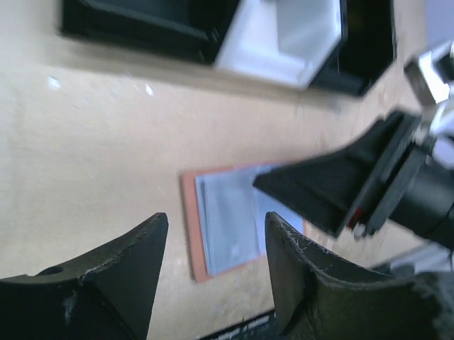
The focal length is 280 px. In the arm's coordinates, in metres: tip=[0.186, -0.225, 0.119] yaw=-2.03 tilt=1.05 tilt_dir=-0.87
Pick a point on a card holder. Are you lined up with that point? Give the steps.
Card holder: pixel (234, 213)
Going straight down, the gripper lands at: (148, 210)
Error right in the picture ≈ 0.089 m
Error up in the picture ≈ -0.005 m
Picture right, in the arm's axes = (cos(yaw), sin(yaw)) = (cos(-2.03), sin(-2.03)) = (-0.443, -0.896)
Picture up, in the arm's axes = (-sin(yaw), cos(yaw)) = (0.896, -0.443)
Move = error right × picture right + error up × picture up = 0.089 × (-0.443, -0.896) + (-0.005) × (0.896, -0.443) = (-0.044, -0.078) m
Target = tip + move = (0.186, -0.225) + (-0.044, -0.078) = (0.142, -0.303) m
Length of the move = √((-0.044)² + (-0.078)²) = 0.090 m
Lined up (within 0.02 m)? 0.090 ≥ 0.02, so no
